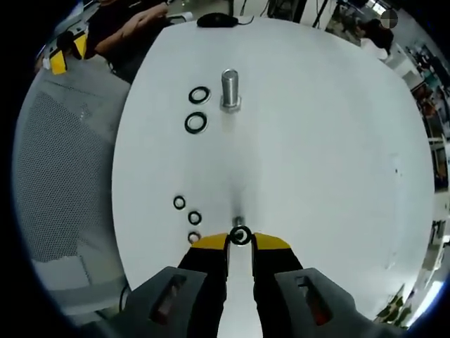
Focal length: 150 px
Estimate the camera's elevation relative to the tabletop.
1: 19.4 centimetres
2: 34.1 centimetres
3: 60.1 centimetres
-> 1: 19.4 centimetres
